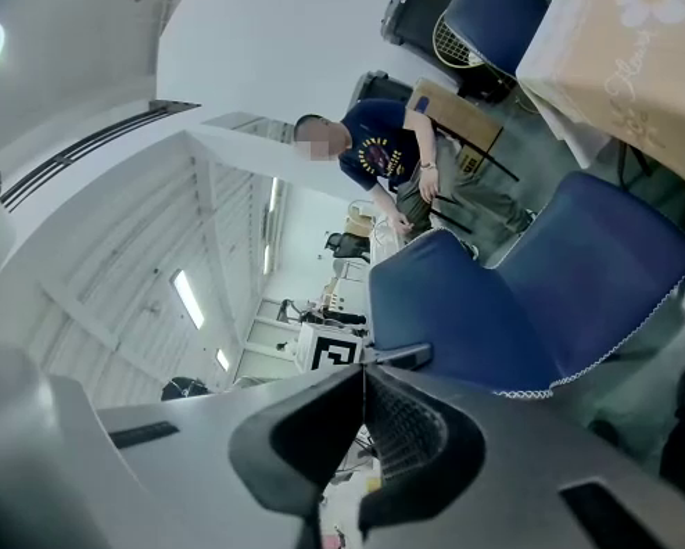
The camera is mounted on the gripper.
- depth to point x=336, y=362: 25.8 centimeters
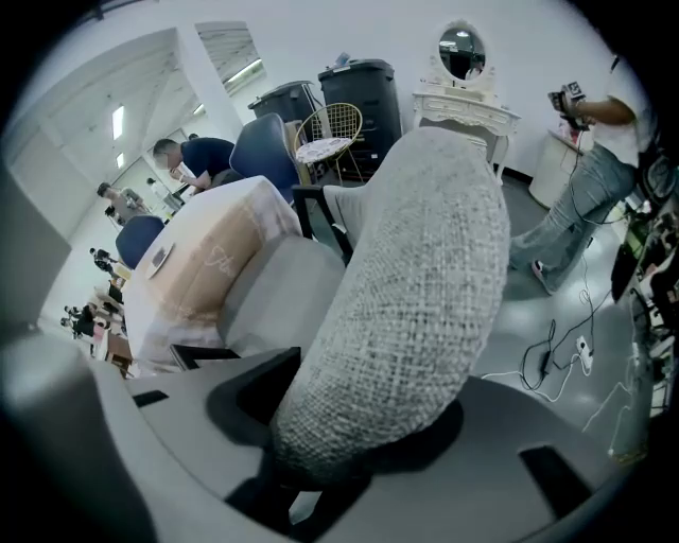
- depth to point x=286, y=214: 54.4 centimeters
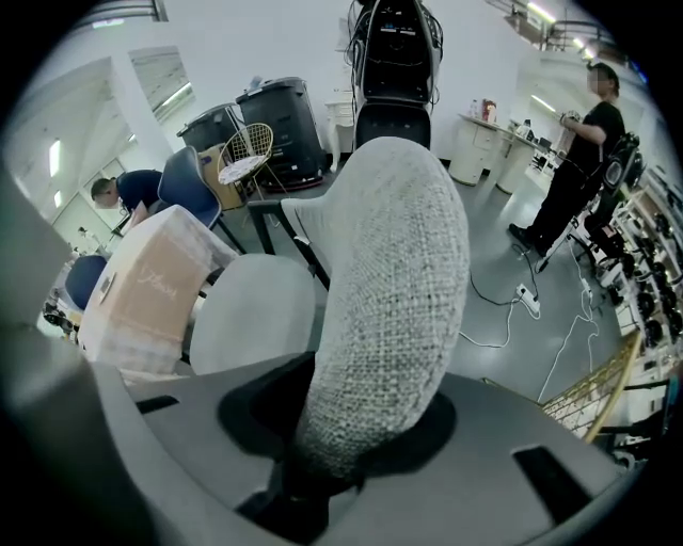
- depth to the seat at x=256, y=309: 41.5 centimeters
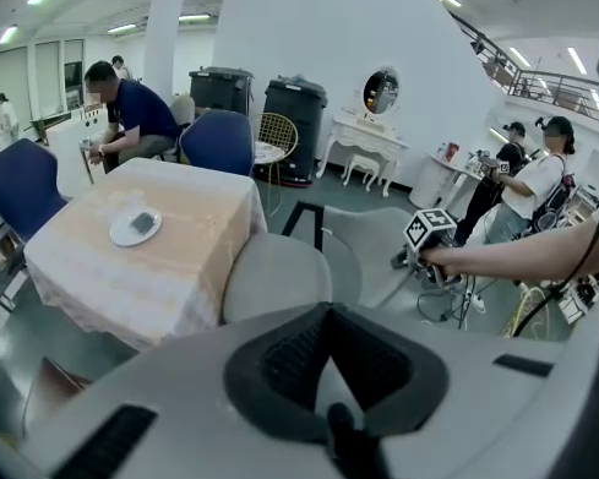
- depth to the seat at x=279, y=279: 68.2 centimeters
